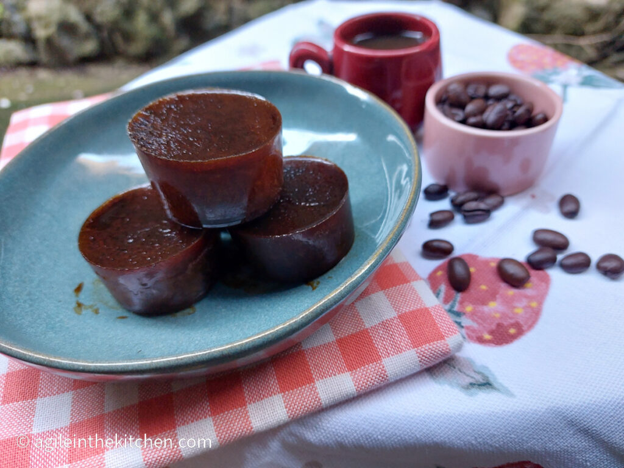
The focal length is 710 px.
depth from camera for the pink ceramic bowl at x=489, y=147
Give it in cm.

28.1 cm

Between the pink ceramic bowl at x=489, y=147 and the espresso cup handle at x=310, y=55, how far is it? Give it in cm.

9.9 cm

I want to know how far the coffee bean at x=550, y=239 is from the camera. Give it in cm.

26.9 cm

How much distance separates the camera from the red espresso cup at x=382, y=62? Give it in cm.

30.7 cm

closer to camera: point x=244, y=304 or point x=110, y=110?

Point x=244, y=304

How distant is the red espresso cup at x=382, y=62 from the coffee bean at x=550, y=239? Give it in cm.

10.3 cm

